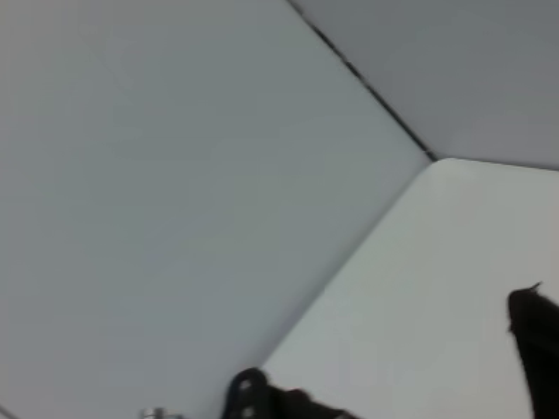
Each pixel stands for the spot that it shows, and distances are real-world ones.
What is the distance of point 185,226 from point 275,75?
0.15 meters

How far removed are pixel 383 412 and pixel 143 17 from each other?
358 mm

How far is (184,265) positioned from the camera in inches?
28.78

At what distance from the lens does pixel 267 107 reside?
0.74m

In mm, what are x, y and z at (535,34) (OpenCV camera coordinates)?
(156, -107, 530)

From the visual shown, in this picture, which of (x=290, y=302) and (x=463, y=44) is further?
(x=290, y=302)

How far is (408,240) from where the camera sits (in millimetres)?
747

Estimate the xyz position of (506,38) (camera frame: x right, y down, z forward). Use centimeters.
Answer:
(14.6, -11.1, 55.9)

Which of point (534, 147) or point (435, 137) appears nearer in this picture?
point (534, 147)

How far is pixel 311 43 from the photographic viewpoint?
75.5cm

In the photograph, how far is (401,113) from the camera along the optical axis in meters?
0.79

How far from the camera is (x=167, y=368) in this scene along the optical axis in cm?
73.6

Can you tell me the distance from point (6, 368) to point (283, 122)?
310 millimetres

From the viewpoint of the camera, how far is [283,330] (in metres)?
0.78

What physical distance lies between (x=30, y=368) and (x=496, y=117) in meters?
0.42

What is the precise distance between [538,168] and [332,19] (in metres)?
0.21

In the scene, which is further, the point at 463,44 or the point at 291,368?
the point at 291,368

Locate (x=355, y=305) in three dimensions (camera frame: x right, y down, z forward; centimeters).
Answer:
(6.4, 8.2, 73.7)

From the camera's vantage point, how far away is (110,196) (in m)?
0.69

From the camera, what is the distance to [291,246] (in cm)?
77.4

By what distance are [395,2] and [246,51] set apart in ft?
0.51
